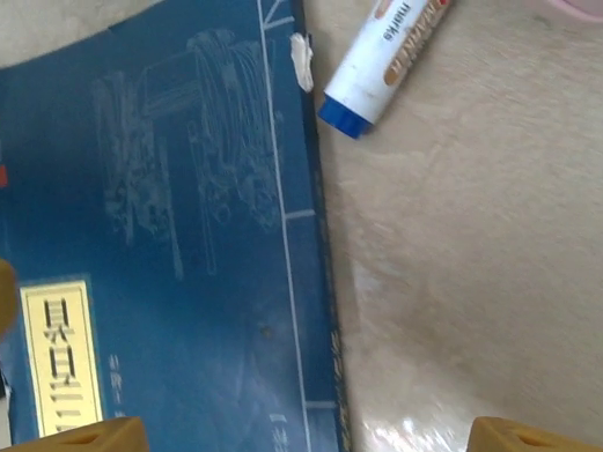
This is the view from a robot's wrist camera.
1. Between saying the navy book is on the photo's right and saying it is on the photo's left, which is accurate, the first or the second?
the second
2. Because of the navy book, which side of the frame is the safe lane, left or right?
right
